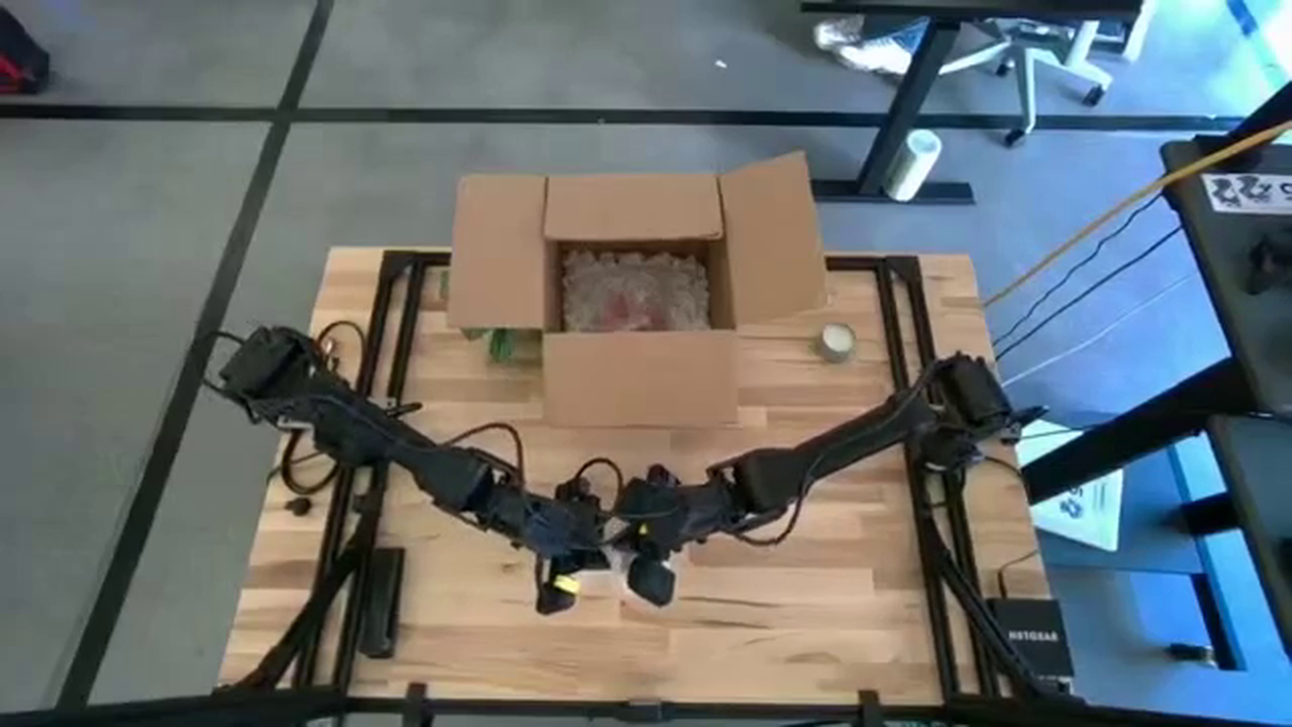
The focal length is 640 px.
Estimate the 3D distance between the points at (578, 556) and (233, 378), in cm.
44.6
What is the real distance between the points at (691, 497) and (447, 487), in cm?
27.6
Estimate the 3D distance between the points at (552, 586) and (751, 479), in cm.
28.3
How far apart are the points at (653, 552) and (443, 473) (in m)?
0.278
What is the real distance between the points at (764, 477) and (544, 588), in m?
0.311
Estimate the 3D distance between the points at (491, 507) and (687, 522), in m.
0.228
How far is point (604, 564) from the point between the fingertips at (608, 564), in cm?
1.7
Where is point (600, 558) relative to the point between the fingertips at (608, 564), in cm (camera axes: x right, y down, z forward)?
-1.0, -1.4, -1.9
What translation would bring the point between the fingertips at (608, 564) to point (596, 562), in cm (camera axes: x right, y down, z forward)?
-1.5, -1.2, -3.0
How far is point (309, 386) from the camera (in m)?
0.666
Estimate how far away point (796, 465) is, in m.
0.715
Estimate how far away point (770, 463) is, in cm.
72.6
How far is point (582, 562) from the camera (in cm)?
82.9
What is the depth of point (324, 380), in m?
0.668
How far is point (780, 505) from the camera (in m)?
0.726
